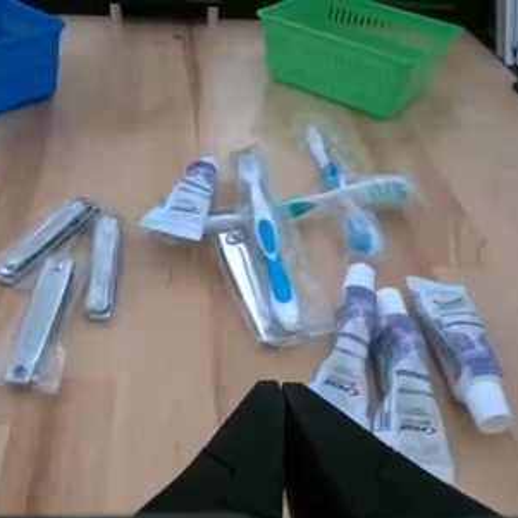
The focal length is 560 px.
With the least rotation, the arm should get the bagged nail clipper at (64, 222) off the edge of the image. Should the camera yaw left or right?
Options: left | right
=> right
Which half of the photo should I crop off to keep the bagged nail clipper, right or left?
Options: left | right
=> right
